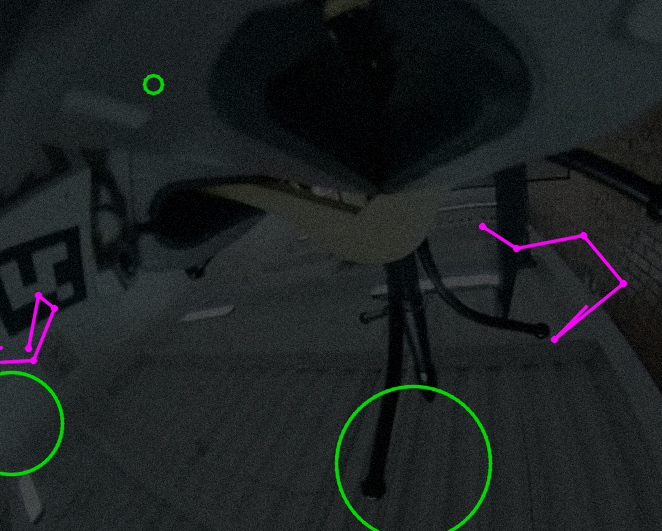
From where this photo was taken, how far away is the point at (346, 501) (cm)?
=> The point at (346, 501) sits about 102 centimeters away.
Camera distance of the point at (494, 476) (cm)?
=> Somewhere near 84 centimeters.
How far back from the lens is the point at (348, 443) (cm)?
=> Its depth is about 137 centimeters.
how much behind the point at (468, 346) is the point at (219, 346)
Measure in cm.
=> That's about 177 centimeters.
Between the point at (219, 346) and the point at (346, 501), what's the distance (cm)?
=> Just about 277 centimeters.
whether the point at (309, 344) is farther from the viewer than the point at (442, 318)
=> Yes.
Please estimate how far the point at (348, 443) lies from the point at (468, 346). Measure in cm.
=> Best guess: 105 centimeters.
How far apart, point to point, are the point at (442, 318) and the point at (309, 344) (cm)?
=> 134 centimeters
